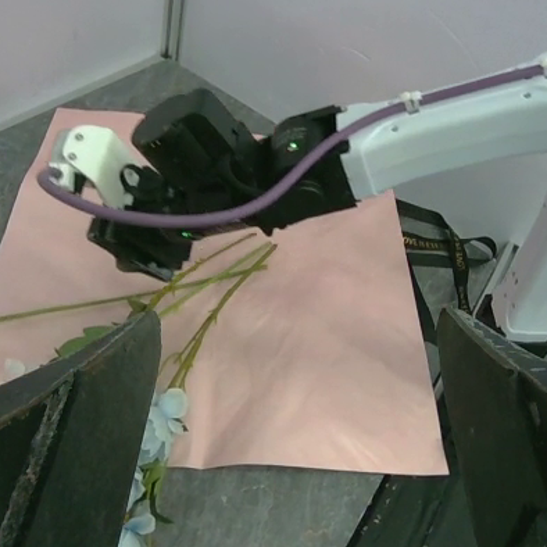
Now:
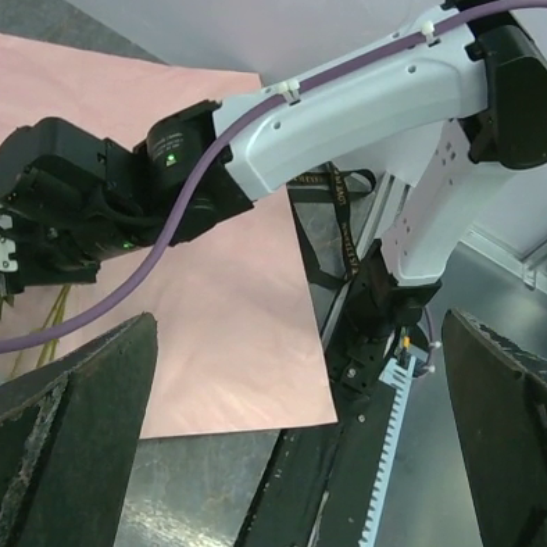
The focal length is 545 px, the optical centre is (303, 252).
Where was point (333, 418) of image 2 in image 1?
[444, 471]
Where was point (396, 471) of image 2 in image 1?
hidden
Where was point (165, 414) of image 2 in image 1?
[281, 445]
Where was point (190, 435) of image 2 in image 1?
[296, 467]
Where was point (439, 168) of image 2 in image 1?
[546, 220]
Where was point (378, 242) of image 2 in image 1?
[489, 297]
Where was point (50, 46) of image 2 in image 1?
hidden
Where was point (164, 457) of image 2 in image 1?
[270, 484]
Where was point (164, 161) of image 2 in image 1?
moved
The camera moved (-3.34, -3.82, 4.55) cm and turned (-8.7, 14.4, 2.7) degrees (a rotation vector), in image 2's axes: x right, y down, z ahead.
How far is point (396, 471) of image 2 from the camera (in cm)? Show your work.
Same point in image 1: hidden, so can't triangulate
Depth by eye ≈ 61.3 cm
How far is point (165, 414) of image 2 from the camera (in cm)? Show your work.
Same point in image 1: (281, 445)
Lens distortion: small
Without the rotation = (281, 445) rotated by (8.7, -14.4, -2.7) degrees = (150, 365)
Shift in y = 365 − 414 = -49 px
Pixels from centre = 365 − 252 = 113 px
Depth = (focal length × move down − pixels from centre × move ahead) / shift = (545 × (-3.82) − 113 × 4.55) / (-49) = (-2081.9 − 514.15) / (-49) = -2596.05 / (-49) = 53.0 cm
